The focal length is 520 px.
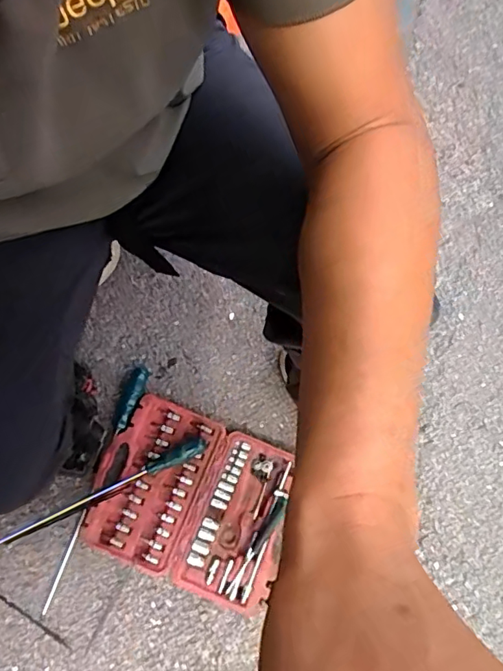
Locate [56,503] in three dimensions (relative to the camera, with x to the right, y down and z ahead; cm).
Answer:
(-32.2, 27.7, 86.0)

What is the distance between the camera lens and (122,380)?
89.7 centimetres

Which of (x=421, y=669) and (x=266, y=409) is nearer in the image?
(x=421, y=669)

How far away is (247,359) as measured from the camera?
91.3 centimetres

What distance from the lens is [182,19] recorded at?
0.866ft

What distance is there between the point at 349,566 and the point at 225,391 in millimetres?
733

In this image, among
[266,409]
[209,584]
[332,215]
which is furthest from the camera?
[266,409]

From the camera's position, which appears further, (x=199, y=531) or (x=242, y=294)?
(x=242, y=294)

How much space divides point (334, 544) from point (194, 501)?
0.696 meters

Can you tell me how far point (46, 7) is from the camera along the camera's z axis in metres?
0.205

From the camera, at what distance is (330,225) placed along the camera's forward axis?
11.22 inches

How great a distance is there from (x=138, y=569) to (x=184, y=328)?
15.67 inches

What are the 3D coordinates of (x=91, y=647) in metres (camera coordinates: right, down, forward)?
(-0.249, 0.485, 0.811)

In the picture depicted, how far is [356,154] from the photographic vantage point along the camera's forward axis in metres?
0.277

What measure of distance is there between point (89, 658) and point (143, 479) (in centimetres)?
27.9

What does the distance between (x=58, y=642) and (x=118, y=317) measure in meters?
0.527

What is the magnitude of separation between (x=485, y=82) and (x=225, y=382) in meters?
0.816

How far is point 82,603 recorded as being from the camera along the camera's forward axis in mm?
823

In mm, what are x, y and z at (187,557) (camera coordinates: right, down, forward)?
(-100, 348, 816)

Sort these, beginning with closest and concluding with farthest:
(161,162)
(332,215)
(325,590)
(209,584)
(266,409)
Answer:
(325,590) < (332,215) < (161,162) < (209,584) < (266,409)

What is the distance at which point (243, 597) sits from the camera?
2.621 feet

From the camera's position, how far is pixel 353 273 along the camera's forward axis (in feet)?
0.842
